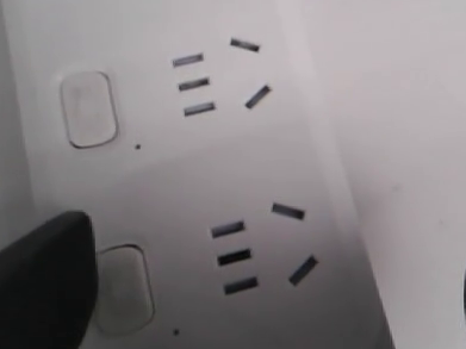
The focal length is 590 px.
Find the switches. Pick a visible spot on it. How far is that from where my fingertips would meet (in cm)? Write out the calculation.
Where the fingertips would meet: pixel (283, 287), depth ≈ 12.0 cm
Switches: pixel (123, 290), depth ≈ 13.3 cm
Ahead = object depth − fingertip depth = 13.3 − 12.0 = 1.3 cm
Right of the fingertips ≈ -3.6 cm
Down from the fingertips ≈ 0.4 cm
Straight-line distance = √(ahead² + right² + down²) = √(1.3² + (-3.6)² + 0.4²) = 3.8 cm
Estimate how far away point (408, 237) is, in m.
0.17
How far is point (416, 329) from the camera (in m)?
0.16
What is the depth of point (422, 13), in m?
0.18
